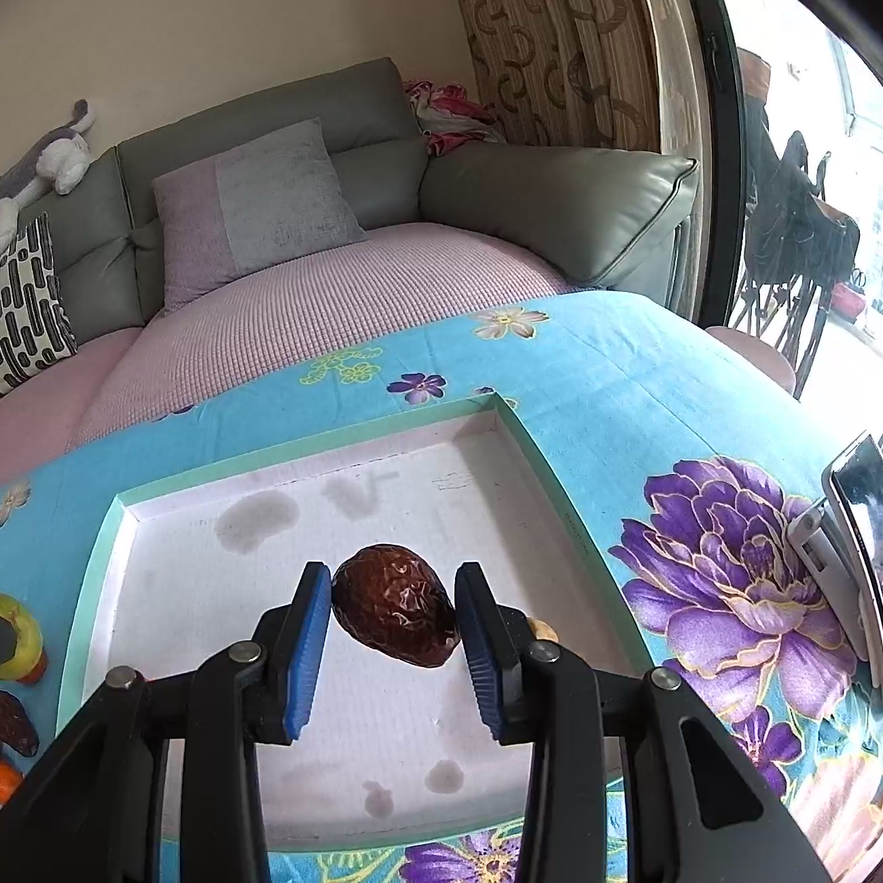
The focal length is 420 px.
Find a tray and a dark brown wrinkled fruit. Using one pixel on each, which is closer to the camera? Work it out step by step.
Tray: at (96, 564), depth ≈ 22.9 cm
Dark brown wrinkled fruit: at (394, 619), depth ≈ 11.6 cm
Compare the depths: 11.6 < 22.9
Answer: dark brown wrinkled fruit
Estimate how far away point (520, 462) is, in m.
0.248
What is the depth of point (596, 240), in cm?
43.9
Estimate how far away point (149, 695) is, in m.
0.066
